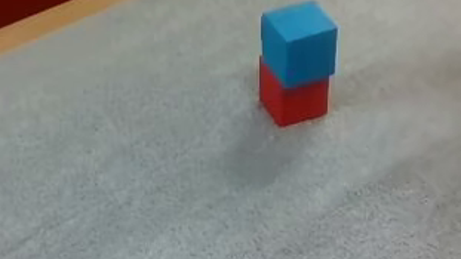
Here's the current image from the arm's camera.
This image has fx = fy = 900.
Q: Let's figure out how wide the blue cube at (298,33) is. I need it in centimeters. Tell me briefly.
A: The blue cube at (298,33) is roughly 5.5 centimeters across.
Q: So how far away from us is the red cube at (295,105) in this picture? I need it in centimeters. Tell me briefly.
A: Measured from the camera, the red cube at (295,105) is 64.5 centimeters away.
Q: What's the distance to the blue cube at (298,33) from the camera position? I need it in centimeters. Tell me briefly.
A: The blue cube at (298,33) is at a depth of 60.7 centimeters.
